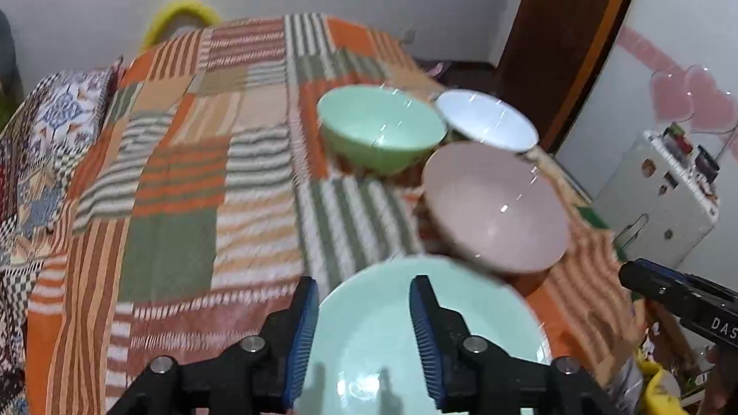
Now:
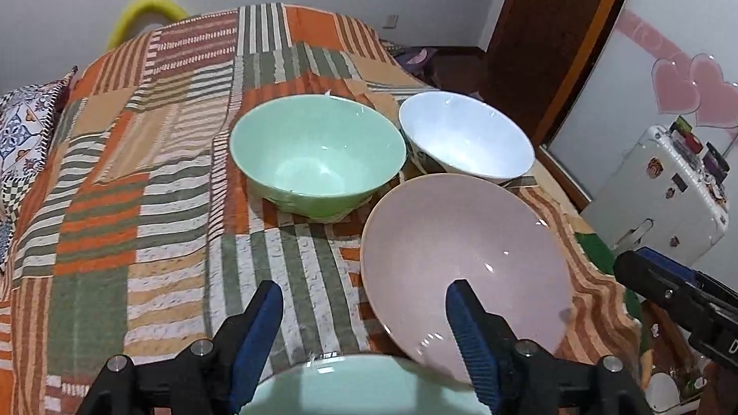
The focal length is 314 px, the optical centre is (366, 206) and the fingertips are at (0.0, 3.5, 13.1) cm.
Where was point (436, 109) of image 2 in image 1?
[462, 102]
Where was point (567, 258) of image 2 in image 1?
[565, 215]
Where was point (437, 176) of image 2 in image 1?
[469, 145]
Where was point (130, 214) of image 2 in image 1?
[215, 167]
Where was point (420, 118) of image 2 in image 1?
[450, 108]
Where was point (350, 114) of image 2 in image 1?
[400, 102]
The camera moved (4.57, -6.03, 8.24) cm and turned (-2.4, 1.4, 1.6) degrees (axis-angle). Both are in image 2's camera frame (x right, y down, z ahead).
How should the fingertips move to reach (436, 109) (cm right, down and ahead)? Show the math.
Same point in image 1: (462, 102)
Lens distortion: too large to triangulate
Estimated depth ≈ 33.4 cm
Right of the camera ≈ 7.8 cm
Down from the camera ≈ -10.8 cm
From the fingertips = (right, down, depth) - fingertips = (7.8, -10.8, 33.4) - (0.0, 3.5, 13.1) = (7.8, -14.3, 20.3) cm
Between the fingers? no
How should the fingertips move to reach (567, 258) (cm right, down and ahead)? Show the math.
Same point in image 1: (565, 215)
Lens distortion: too large to triangulate
Estimated depth ≈ 25.1 cm
Right of the camera ≈ 19.1 cm
Down from the camera ≈ 5.0 cm
From the fingertips = (right, down, depth) - fingertips = (19.1, 5.0, 25.1) - (0.0, 3.5, 13.1) = (19.1, 1.5, 12.0) cm
Between the fingers? no
